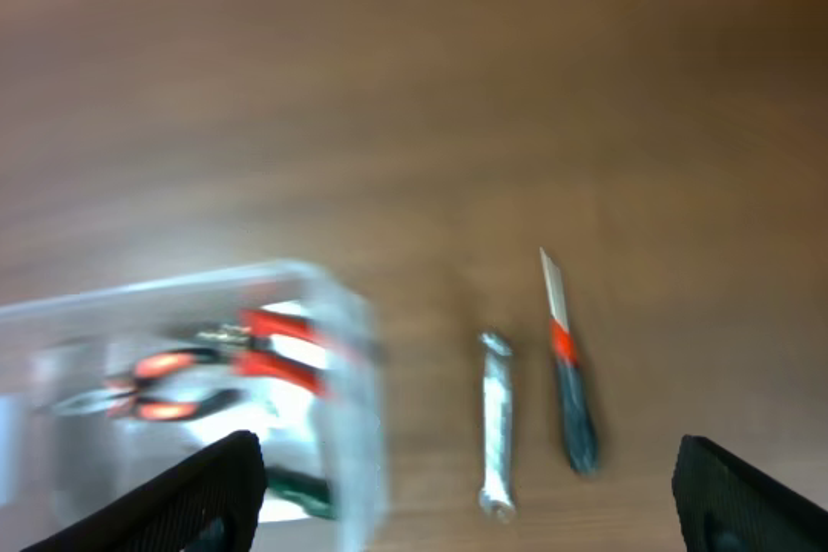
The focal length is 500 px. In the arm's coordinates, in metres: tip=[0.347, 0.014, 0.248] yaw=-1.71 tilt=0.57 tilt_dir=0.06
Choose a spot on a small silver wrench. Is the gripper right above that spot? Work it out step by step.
Small silver wrench: pixel (497, 384)
Going straight down, the gripper lands at: (516, 370)
Error right in the image: about -0.014 m
Error up in the image: about -0.009 m
Image right, in the arm's axes = (cos(yaw), sin(yaw)) = (cos(-1.71), sin(-1.71)) = (-0.139, -0.990)
Image up, in the arm's axes = (-sin(yaw), cos(yaw)) = (0.990, -0.139)
Move = error right * image right + error up * image up = -0.014 * (-0.139, -0.990) + (-0.009) * (0.990, -0.139) = (-0.007, 0.015) m
Target = tip + move = (0.347, 0.014) + (-0.007, 0.015) = (0.340, 0.029) m
Length of the move = sqrt((-0.007)^2 + 0.015^2) = 0.017 m
Lined up (within 0.02 m)? 0.017 < 0.02, so yes
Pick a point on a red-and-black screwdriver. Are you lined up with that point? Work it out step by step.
Red-and-black screwdriver: pixel (575, 416)
Going straight down, the gripper lands at: (516, 370)
Error right in the image: about 0.041 m
Error up in the image: about -0.030 m
Image right, in the arm's axes = (cos(yaw), sin(yaw)) = (cos(-1.71), sin(-1.71)) = (-0.139, -0.990)
Image up, in the arm's axes = (-sin(yaw), cos(yaw)) = (0.990, -0.139)
Move = error right * image right + error up * image up = 0.041 * (-0.139, -0.990) + (-0.030) * (0.990, -0.139) = (-0.035, -0.036) m
Target = tip + move = (0.347, 0.014) + (-0.035, -0.036) = (0.312, -0.022) m
Length of the move = sqrt((-0.035)^2 + (-0.036)^2) = 0.050 m
Lined up (within 0.02 m)? 0.050 >= 0.02, so no
